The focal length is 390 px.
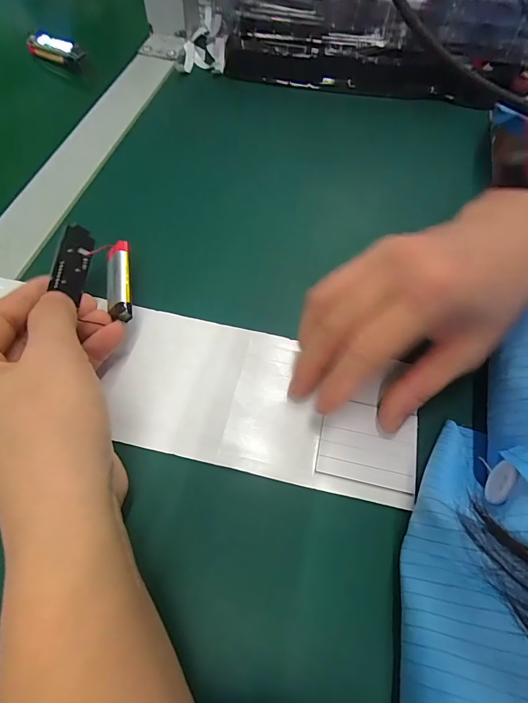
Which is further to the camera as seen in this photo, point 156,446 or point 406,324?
point 156,446

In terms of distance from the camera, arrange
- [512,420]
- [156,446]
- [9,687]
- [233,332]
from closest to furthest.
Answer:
[9,687] < [512,420] < [156,446] < [233,332]

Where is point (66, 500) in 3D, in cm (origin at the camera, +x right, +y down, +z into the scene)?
(-6.6, 5.0, 12.9)

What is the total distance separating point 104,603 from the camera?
0.396 feet

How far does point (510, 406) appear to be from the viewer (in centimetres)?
17.3

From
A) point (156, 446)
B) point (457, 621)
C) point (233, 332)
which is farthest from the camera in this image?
point (233, 332)

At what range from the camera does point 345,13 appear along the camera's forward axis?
329 millimetres

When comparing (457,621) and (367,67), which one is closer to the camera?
(457,621)

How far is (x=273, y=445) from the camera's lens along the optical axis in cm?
20.0

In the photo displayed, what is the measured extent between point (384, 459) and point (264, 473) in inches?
2.40

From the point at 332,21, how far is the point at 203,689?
0.47m

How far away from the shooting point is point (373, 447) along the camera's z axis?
197 millimetres

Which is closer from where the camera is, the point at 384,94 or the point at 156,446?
the point at 156,446

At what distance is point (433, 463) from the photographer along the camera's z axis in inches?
7.52

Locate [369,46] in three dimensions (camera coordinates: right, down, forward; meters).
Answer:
(0.097, -0.279, 0.354)

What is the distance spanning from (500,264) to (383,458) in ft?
0.34

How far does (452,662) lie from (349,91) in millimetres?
416

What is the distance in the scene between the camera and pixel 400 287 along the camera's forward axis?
0.540 feet

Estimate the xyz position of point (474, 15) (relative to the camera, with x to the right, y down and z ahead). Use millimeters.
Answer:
(175, -280, 321)

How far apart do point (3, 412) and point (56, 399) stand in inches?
0.66

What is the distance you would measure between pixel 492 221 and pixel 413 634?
19.0cm

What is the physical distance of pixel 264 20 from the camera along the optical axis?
34.6 cm

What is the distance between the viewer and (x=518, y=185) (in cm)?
21.0
